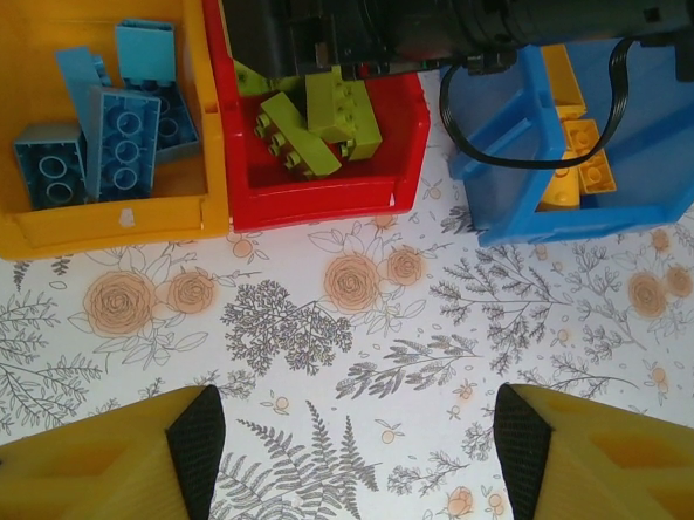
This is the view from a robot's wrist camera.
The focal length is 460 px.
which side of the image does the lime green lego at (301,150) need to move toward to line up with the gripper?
Right.

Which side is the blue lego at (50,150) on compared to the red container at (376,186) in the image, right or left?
Left.

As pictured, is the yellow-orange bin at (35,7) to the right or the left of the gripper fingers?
Left.

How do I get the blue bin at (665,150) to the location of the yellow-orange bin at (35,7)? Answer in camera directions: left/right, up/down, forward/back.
43.1cm to the left, then 7.9cm up, then 5.4cm back.

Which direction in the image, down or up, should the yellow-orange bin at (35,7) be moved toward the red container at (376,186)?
Down.

